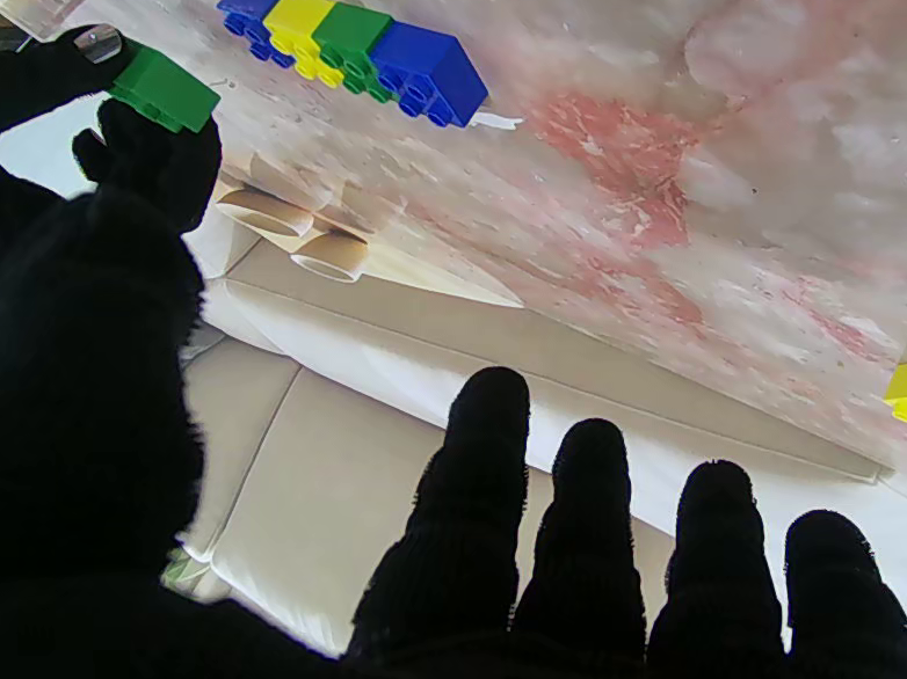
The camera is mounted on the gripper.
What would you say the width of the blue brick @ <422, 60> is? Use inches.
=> 1.2 in.
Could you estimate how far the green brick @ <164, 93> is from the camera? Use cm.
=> 25.5 cm.
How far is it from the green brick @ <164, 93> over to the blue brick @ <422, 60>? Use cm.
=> 11.3 cm.
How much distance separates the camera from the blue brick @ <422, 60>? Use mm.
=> 229 mm.
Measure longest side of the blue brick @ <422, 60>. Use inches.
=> 1.8 in.
